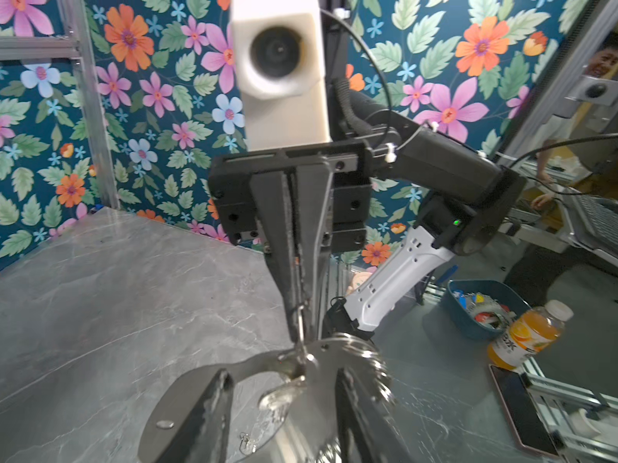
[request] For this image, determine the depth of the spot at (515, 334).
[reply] About 647 millimetres.
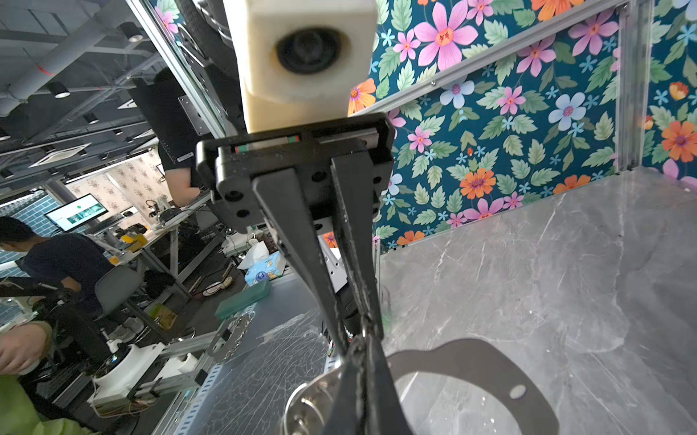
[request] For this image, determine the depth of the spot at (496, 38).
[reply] About 584 millimetres.
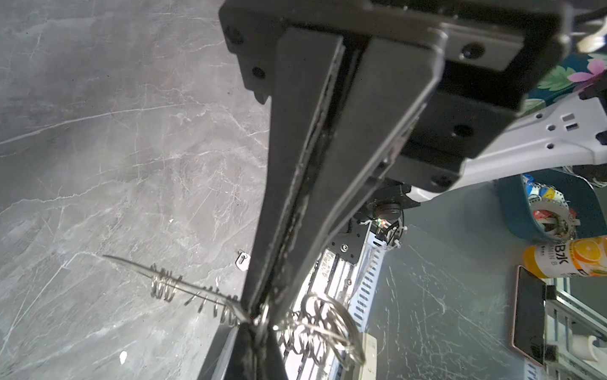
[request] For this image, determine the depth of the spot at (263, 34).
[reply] About 95 millimetres.
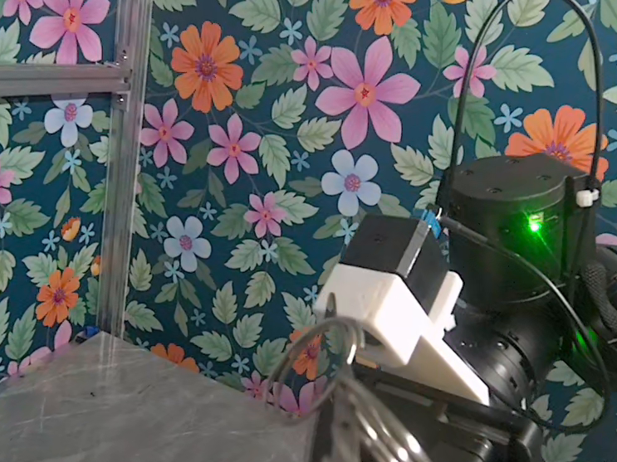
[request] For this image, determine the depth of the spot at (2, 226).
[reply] About 751 millimetres.
